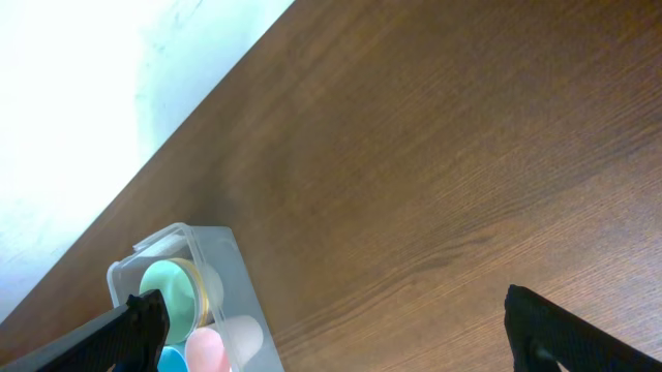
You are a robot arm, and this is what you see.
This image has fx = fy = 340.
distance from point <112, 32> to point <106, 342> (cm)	43.8
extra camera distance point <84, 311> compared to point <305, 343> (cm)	23.1
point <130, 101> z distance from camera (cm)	49.2
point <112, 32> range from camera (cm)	39.3
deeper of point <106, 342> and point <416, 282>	point <416, 282>
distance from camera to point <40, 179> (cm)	52.6
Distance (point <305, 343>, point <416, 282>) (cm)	18.0
